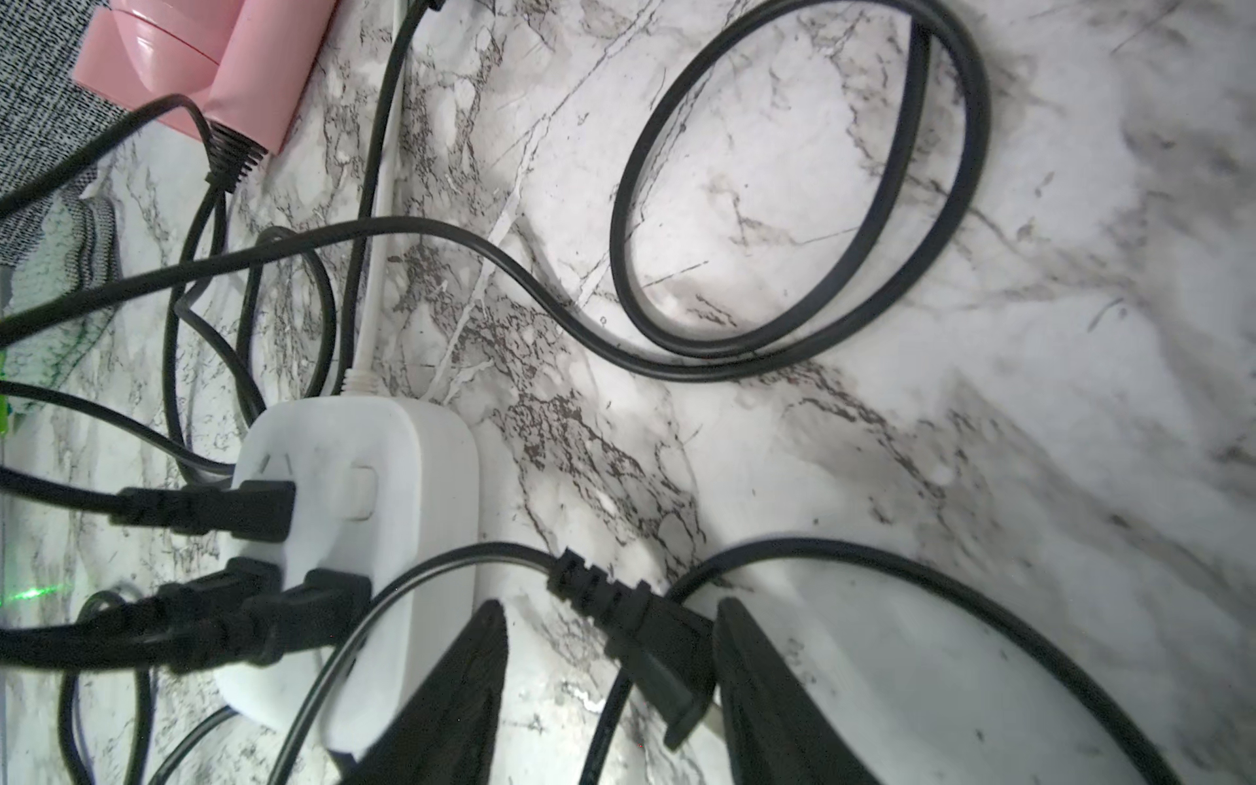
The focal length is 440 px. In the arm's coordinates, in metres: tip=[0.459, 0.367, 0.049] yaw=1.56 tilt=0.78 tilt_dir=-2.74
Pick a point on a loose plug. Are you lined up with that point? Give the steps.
Loose plug: at (652, 652)
Spot straight below the gripper: (617, 629)
Offset right in the picture ≈ 0.008 m
Offset up in the picture ≈ -0.003 m
Picture right, in the arm's axes = (cos(yaw), sin(yaw)) = (cos(1.56), sin(1.56)) = (0.011, 1.000)
Picture up, in the arm's axes = (-sin(yaw), cos(yaw)) = (-1.000, 0.011)
Move = offset right × picture right + offset up × picture up = 0.008 × (0.011, 1.000) + (-0.003) × (-1.000, 0.011) = (0.003, 0.008) m
New position = tip + move = (0.459, 0.367) + (0.003, 0.008) = (0.462, 0.375) m
Length of the move = √(0.003² + 0.008²) = 0.009 m
Lined up (within 0.02 m)? 0.009 < 0.02, so yes
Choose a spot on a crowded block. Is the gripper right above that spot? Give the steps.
Crowded block: at (354, 543)
Spot straight below the gripper: (617, 629)
Offset right in the picture ≈ -0.087 m
Offset up in the picture ≈ 0.012 m
Picture right, in the arm's axes = (cos(yaw), sin(yaw)) = (cos(1.56), sin(1.56)) = (0.011, 1.000)
Picture up, in the arm's axes = (-sin(yaw), cos(yaw)) = (-1.000, 0.011)
Move = offset right × picture right + offset up × picture up = -0.087 × (0.011, 1.000) + 0.012 × (-1.000, 0.011) = (-0.013, -0.087) m
New position = tip + move = (0.459, 0.367) + (-0.013, -0.087) = (0.446, 0.280) m
Length of the move = √((-0.013)² + (-0.087)²) = 0.088 m
Lined up (within 0.02 m)? 0.088 ≥ 0.02, so no
